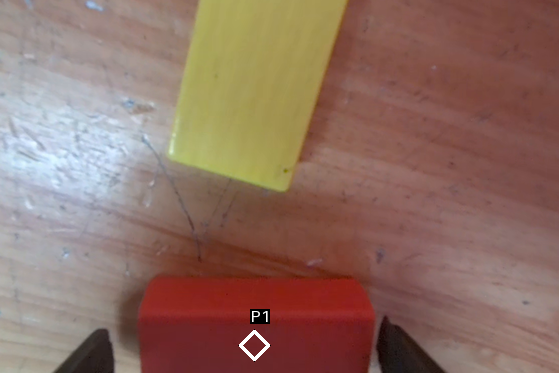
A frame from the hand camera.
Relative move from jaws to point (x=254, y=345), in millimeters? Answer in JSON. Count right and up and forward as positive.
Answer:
{"right_mm": 1, "up_mm": 9, "forward_mm": -6}
